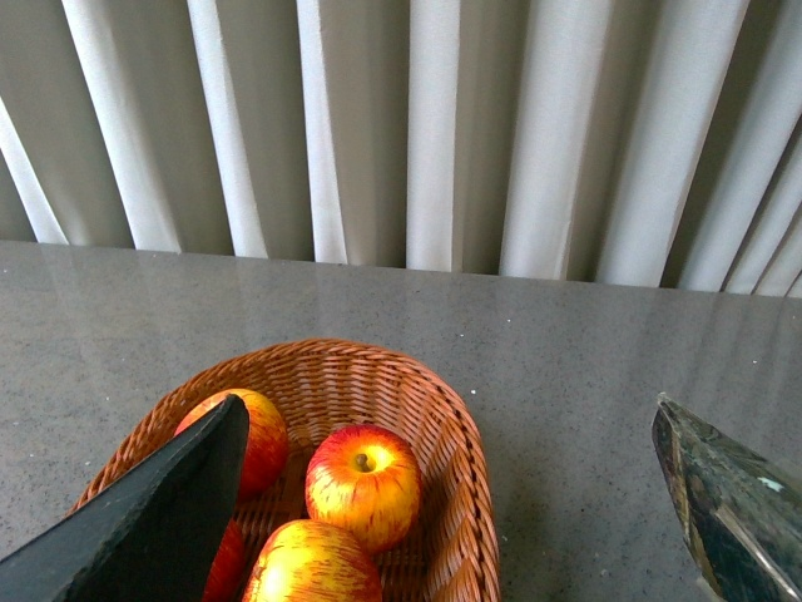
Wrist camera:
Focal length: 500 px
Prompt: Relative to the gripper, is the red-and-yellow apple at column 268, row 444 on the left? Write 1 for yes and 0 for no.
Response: 1

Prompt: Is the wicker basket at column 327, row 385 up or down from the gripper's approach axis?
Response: down

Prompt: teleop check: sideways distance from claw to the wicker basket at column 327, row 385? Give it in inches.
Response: 2.7 in to the left

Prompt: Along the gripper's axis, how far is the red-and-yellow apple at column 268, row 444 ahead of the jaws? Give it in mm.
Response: 159 mm

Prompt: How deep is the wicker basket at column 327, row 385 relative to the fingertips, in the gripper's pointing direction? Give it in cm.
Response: 25.3 cm

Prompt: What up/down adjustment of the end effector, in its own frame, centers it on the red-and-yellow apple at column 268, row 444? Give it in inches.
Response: 6.7 in down

